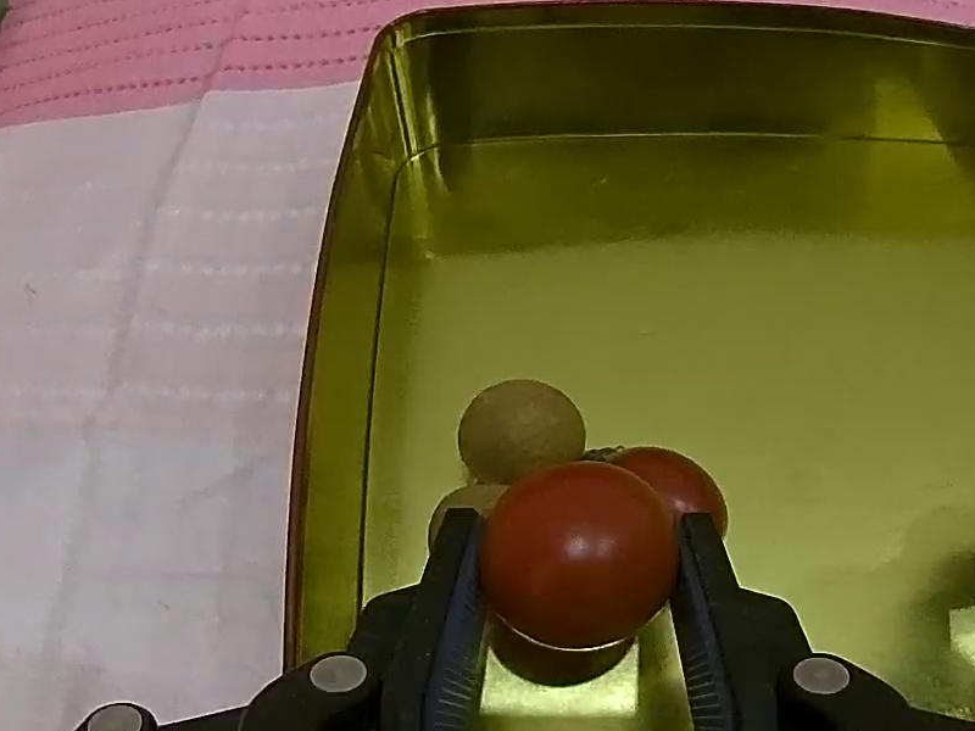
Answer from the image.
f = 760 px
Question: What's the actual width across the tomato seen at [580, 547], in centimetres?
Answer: 2.8cm

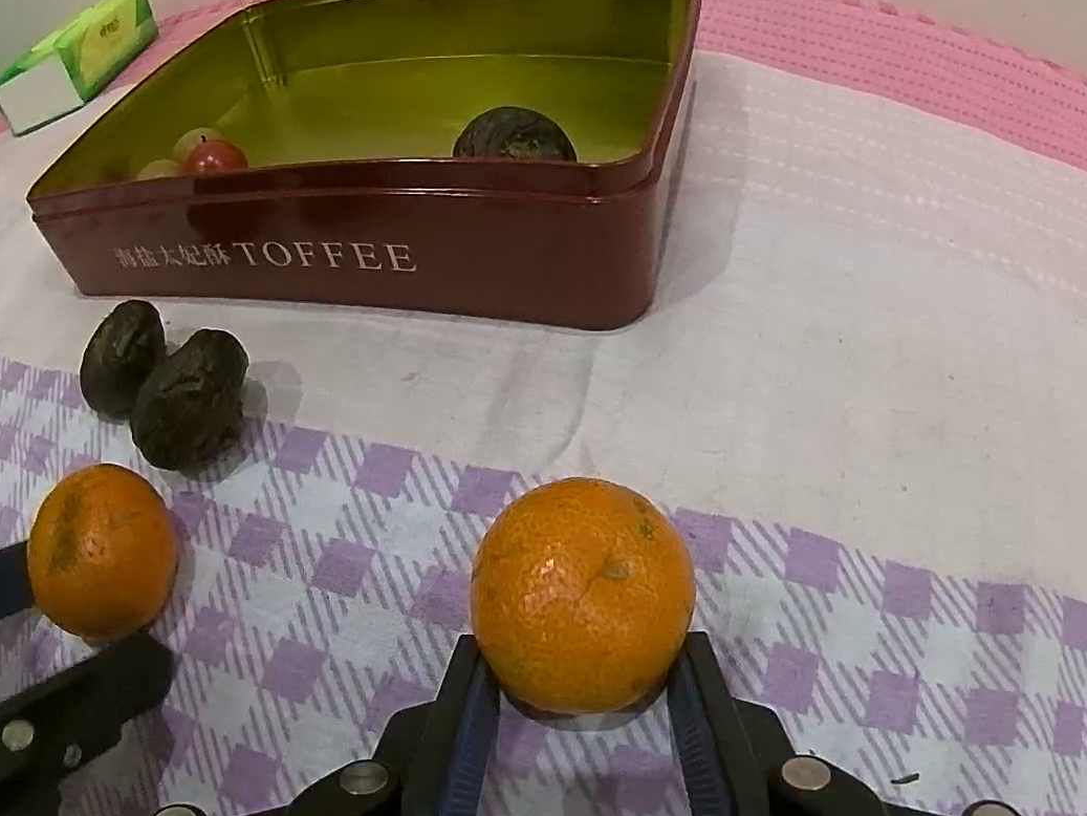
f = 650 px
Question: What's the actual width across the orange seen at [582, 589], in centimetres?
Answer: 3.9cm

